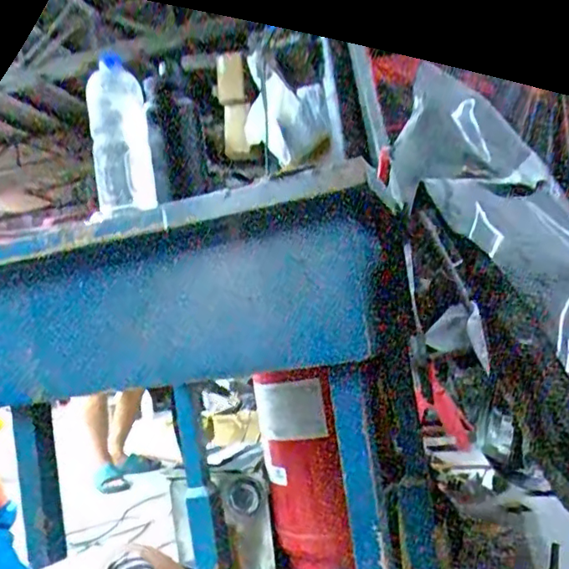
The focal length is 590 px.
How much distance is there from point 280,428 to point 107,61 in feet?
2.896

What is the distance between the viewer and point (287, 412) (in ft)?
4.450

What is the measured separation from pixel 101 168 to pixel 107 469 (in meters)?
2.039

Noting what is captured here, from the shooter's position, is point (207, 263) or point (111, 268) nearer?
point (207, 263)

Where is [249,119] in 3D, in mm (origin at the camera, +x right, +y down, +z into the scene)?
(-159, -757, 2709)

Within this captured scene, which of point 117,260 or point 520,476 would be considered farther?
point 520,476

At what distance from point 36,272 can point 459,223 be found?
0.588m

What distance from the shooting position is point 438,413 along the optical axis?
233.5cm

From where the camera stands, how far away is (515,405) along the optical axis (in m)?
1.856

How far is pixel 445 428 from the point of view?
2322mm

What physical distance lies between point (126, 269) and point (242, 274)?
0.178 m

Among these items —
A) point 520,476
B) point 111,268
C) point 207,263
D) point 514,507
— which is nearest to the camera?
point 207,263

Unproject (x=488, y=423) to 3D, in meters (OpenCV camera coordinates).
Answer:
(0.711, 0.486, 2.064)

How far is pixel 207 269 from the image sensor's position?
71.4 cm

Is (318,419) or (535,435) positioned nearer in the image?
(318,419)

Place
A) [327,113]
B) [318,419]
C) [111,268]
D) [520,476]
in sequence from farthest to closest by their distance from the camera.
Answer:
[327,113] > [520,476] > [318,419] > [111,268]

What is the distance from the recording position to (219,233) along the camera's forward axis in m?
0.688

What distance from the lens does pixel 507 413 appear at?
1917 mm

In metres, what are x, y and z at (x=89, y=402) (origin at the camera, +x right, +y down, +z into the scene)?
(-0.878, 0.530, 2.668)

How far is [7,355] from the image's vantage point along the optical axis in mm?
870

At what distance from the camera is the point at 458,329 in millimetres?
2539

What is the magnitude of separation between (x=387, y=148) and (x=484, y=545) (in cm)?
94.7
